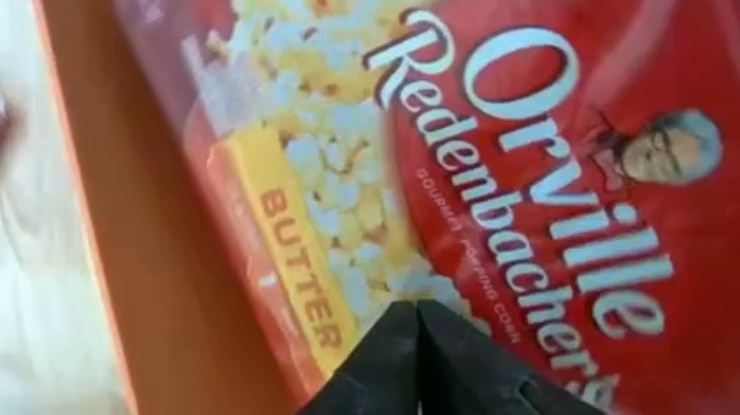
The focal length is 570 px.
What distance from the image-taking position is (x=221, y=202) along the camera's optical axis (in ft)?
0.425

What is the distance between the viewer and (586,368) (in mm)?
113

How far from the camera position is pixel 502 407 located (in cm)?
6.4

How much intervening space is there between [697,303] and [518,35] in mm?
60

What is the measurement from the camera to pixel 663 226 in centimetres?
10.3

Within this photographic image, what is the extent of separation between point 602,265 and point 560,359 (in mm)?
21

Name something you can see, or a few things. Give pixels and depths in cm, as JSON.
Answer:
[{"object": "packet", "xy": [537, 139], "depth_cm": 10.6}]

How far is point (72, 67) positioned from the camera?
0.142 m

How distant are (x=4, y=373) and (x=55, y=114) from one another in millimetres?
144

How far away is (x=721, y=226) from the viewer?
0.101 meters

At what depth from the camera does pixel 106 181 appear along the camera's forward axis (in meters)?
0.149

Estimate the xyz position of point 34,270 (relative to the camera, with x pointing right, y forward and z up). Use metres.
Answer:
(-0.157, 0.262, -0.030)

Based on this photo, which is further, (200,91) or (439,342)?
(200,91)

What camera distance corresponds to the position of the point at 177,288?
168mm

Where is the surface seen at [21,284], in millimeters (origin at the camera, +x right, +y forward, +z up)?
(-166, 266, -37)

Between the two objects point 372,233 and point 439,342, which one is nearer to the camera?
point 439,342

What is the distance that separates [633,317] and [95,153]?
0.132 m

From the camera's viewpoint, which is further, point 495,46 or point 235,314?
point 235,314
